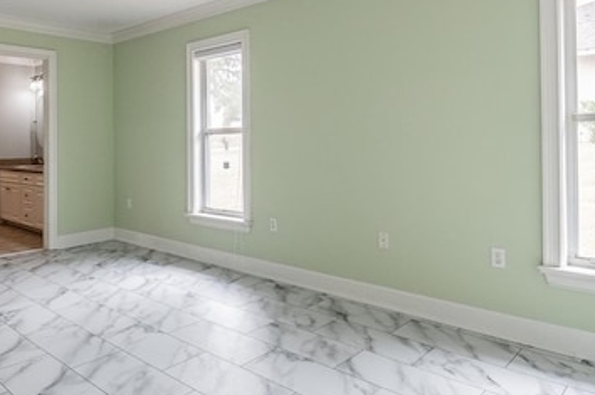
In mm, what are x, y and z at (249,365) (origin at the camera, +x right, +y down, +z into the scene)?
(-275, 881, 2700)

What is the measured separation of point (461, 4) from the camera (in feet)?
10.5

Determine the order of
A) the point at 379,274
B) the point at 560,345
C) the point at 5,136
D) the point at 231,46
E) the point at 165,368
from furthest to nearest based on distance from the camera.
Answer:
the point at 5,136
the point at 231,46
the point at 379,274
the point at 560,345
the point at 165,368

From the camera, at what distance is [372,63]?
11.8 feet

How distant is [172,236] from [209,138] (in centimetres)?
113

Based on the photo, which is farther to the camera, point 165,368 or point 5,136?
point 5,136

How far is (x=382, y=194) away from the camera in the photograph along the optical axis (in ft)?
12.0

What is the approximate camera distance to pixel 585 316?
9.91 feet

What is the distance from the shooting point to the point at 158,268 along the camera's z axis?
4.53 metres

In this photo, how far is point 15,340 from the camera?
2.80 meters

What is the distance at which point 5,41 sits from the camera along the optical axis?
445 centimetres

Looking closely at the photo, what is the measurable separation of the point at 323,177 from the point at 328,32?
1130mm

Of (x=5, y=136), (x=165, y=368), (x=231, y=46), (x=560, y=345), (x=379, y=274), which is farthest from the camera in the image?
(x=5, y=136)

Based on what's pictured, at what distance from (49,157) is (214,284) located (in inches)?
98.5

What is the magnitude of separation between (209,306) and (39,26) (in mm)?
3556

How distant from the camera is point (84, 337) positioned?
9.57 feet

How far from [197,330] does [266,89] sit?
210 centimetres

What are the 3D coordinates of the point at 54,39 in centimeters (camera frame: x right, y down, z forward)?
(-269, -175, 489)

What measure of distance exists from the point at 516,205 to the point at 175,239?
10.6ft

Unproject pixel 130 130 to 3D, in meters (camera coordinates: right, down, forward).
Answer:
(-1.96, -0.79, 5.43)

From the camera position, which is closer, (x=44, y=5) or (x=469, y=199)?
(x=469, y=199)

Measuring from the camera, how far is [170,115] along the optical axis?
4.98 m

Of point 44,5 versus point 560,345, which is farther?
point 44,5
